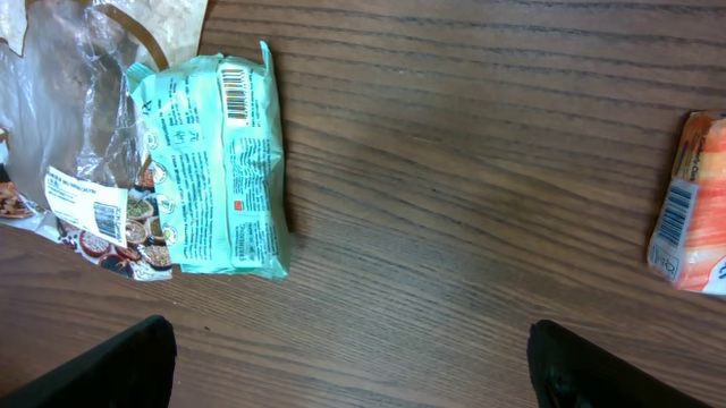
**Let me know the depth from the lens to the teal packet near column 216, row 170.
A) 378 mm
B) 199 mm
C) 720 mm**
B

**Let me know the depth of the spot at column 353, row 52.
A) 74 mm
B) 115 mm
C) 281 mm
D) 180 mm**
D

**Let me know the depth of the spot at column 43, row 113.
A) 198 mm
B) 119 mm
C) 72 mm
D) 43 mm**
A

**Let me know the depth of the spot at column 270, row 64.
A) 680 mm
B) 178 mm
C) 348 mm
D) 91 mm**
B

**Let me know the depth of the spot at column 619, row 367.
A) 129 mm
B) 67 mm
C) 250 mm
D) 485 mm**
B

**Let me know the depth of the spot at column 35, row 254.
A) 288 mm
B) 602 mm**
A

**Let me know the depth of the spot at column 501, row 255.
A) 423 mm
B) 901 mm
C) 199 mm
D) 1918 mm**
C

